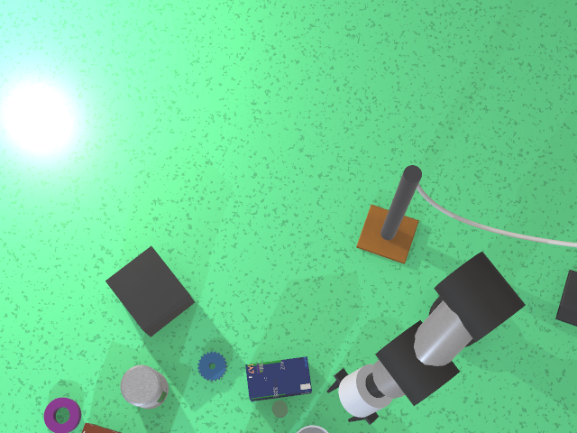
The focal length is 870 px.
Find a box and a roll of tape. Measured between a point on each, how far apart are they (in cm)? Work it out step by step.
Box: at (279, 379), depth ≈ 161.3 cm
Roll of tape: at (52, 412), depth ≈ 165.8 cm
Offset across the image ≈ 43.9 cm
Depth offset = 165.8 − 161.3 = 4.5 cm
Distance = √(offset across the image² + depth offset²) = √(43.9² + 4.5²) = 44.1 cm
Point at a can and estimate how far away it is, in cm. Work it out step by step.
Pixel: (144, 387)
Edges: (138, 406), (151, 367)
Size in pixels = √((151 − 138)² + (406 − 367)²) = 41 px
Physical size ≈ 7.4 cm
Distance from the camera = focal length × physical size ÷ size in pixels = 870 × 7.4 ÷ 41 = 157.0 cm
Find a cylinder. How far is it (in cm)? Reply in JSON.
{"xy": [279, 409], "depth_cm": 162.2}
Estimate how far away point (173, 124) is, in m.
1.833
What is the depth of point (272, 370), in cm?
161.7
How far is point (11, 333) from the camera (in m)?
1.718
